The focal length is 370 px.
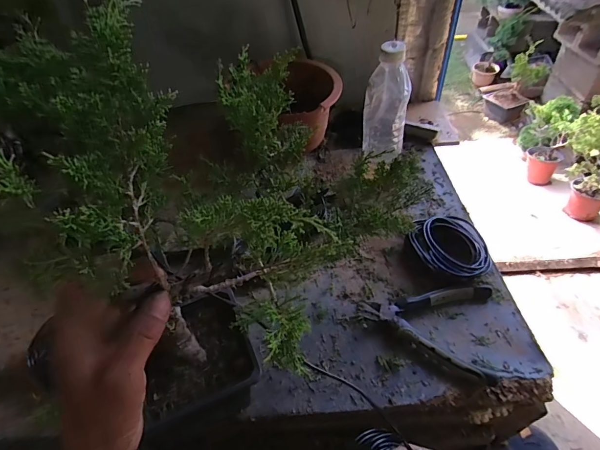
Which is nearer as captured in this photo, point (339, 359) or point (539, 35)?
point (339, 359)

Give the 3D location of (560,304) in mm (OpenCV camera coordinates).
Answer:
(788, 244, 1134)

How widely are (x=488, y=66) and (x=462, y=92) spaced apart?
7.84 inches

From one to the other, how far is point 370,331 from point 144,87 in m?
0.345

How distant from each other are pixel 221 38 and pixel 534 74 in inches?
76.64

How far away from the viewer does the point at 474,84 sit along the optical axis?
2.450m

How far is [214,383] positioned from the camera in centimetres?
34.6

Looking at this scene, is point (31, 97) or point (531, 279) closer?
point (31, 97)

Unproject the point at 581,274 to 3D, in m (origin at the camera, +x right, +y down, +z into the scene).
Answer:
(0.900, 0.159, 1.200)

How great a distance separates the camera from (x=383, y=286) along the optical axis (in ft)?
1.559

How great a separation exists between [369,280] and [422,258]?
0.072 meters

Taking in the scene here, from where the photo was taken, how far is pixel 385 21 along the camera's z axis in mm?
682

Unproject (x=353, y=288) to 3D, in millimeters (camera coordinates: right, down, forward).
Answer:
(69, 83, 476)

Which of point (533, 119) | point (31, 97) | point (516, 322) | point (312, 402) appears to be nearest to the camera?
point (31, 97)

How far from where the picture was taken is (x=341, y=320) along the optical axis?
0.446 meters

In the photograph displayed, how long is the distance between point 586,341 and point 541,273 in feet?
0.747

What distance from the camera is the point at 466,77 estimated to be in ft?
8.084

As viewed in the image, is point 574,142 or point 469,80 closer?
point 574,142

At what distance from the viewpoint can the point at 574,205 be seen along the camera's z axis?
1429 mm

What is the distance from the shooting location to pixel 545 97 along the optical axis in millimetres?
2231

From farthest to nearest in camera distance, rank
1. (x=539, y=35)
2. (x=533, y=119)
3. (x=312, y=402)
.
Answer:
(x=539, y=35) > (x=533, y=119) > (x=312, y=402)

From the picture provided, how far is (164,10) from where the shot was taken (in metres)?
0.715

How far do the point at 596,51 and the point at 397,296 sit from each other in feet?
6.489
